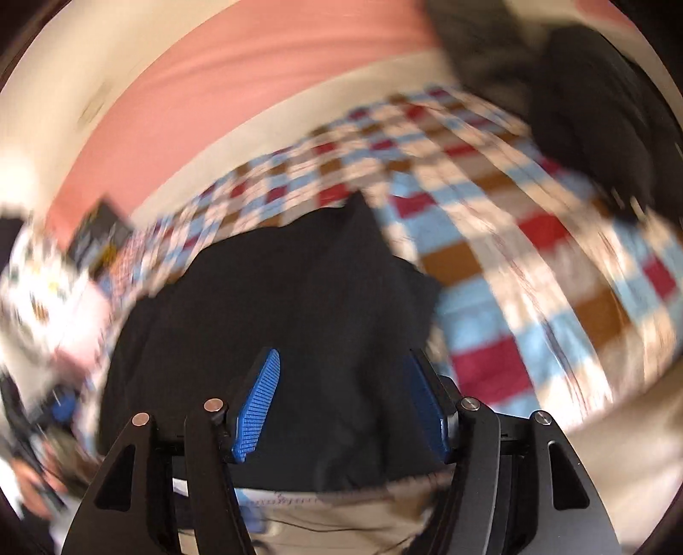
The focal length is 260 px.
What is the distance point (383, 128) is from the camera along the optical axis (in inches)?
26.19

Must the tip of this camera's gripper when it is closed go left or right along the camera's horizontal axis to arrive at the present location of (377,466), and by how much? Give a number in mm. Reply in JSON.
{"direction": "right", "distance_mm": 31}

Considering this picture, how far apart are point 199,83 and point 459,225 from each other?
92.3cm

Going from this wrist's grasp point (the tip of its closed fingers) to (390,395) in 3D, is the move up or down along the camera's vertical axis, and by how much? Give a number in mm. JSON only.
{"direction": "down", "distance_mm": 58}

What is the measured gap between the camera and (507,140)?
0.43 meters

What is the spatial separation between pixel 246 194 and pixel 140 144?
1.881 feet

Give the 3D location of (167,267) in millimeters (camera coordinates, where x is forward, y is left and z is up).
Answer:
(664, 519, 61)

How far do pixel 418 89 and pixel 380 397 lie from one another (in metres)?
0.98

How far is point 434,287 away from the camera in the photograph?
0.28m

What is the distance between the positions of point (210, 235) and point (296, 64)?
0.62 meters

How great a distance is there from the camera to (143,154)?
0.72 m

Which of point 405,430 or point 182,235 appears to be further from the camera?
point 182,235

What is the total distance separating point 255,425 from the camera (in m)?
0.08

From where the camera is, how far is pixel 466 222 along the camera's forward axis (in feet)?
1.10

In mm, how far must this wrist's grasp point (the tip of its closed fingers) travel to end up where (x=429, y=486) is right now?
164

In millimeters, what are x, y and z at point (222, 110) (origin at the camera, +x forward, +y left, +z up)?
(692, 408, 614)

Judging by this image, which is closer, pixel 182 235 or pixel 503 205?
pixel 503 205

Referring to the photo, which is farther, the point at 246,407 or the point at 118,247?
the point at 118,247

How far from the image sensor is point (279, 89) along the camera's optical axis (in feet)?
2.23

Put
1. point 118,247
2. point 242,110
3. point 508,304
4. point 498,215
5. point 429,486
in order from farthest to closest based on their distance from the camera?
point 118,247, point 242,110, point 498,215, point 508,304, point 429,486

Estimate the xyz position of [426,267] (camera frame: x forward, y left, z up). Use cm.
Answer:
(32.1, -10.9, 2.5)

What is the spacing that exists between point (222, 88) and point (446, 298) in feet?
3.05

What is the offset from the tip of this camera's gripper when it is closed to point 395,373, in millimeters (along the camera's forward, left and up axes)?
(94, -48, -40)

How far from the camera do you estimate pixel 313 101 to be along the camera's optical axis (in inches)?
28.71

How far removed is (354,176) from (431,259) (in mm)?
319

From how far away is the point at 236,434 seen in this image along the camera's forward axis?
6.4 cm

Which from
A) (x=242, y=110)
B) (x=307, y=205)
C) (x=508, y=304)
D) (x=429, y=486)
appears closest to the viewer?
(x=429, y=486)
